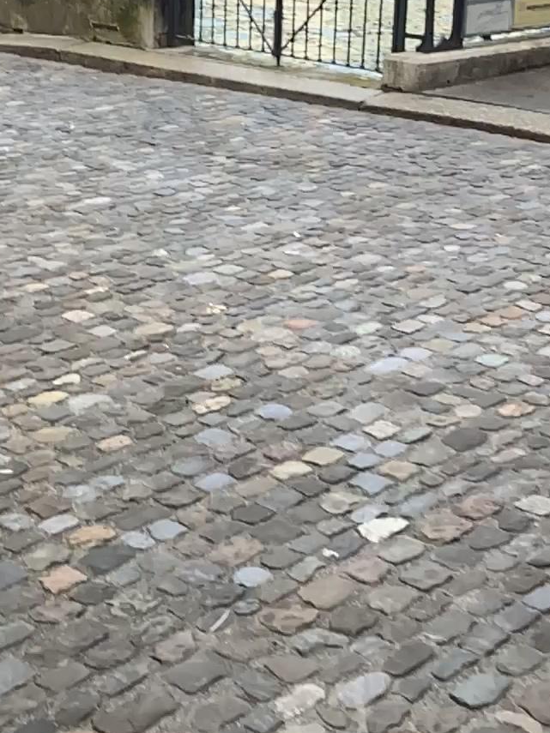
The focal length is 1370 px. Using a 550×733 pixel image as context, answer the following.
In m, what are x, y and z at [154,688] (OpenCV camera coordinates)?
(-0.21, 0.58, 2.45)

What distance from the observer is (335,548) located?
295 cm

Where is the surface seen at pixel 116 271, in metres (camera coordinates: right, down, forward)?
(-0.54, -0.32, 4.65)

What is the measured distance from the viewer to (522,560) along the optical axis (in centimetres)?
294

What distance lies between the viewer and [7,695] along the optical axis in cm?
241

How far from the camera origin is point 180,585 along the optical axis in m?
2.77

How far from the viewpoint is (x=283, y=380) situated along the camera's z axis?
3817 millimetres

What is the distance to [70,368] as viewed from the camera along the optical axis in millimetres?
3845

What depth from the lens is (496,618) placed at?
8.93 ft

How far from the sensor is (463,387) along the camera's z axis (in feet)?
12.6

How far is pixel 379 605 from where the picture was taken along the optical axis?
2.74 meters
